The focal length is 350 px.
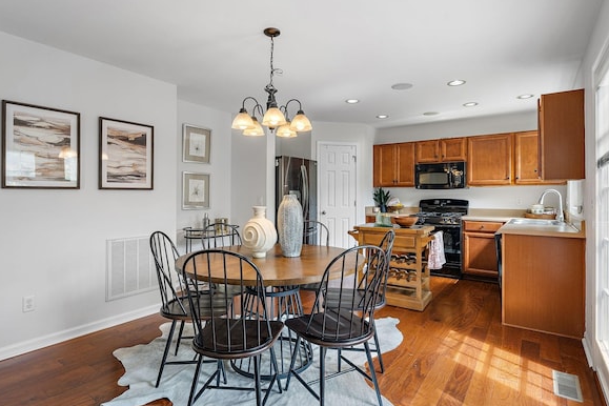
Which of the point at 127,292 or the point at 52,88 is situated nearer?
the point at 52,88

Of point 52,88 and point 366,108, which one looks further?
point 366,108

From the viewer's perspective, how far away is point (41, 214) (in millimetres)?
2739

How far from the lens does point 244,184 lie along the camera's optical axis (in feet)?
16.1

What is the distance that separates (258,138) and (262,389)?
348 cm

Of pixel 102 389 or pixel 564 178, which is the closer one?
pixel 102 389

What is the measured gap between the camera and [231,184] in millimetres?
4984

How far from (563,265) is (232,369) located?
8.87ft

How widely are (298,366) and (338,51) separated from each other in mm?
2367

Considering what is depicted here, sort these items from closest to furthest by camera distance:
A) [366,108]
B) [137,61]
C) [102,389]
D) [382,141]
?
1. [102,389]
2. [137,61]
3. [366,108]
4. [382,141]

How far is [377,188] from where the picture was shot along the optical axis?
237 inches

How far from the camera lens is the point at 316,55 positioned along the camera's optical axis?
9.42 ft

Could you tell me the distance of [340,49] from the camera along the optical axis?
2.77m

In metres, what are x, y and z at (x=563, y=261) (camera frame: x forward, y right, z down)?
(2.84, 2.11, 0.48)

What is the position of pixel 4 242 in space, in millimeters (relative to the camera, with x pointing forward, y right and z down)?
(2562, -2176, 286)

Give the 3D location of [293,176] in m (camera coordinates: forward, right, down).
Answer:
(5.03, -0.15, -0.39)

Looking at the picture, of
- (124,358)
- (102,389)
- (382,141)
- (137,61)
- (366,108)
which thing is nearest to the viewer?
(102,389)

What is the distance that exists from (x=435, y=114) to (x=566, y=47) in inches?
87.1

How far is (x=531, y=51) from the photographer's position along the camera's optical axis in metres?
2.78

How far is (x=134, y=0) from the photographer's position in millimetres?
2075

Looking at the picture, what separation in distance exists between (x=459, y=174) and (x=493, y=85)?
1.72 meters

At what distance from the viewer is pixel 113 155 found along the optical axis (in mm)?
3174

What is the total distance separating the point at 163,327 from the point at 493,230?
4087 millimetres
